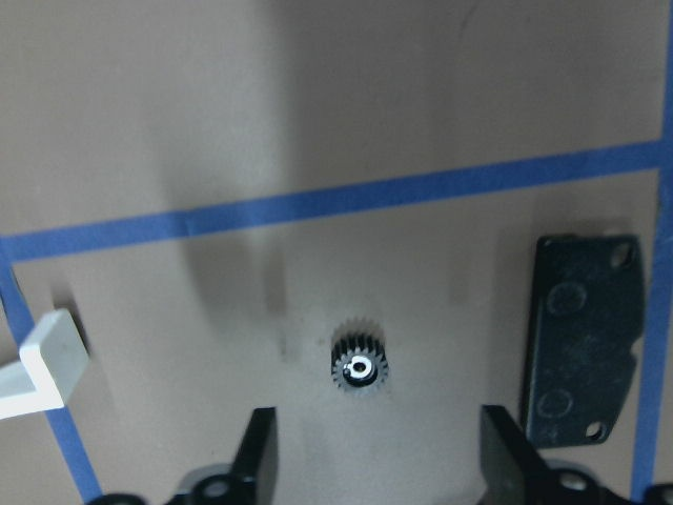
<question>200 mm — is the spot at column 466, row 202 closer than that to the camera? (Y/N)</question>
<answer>Y</answer>
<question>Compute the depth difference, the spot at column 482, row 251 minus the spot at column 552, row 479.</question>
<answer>about 70 mm</answer>
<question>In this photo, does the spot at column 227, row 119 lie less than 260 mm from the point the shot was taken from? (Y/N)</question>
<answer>Y</answer>
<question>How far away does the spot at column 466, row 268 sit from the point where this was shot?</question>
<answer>about 181 mm</answer>
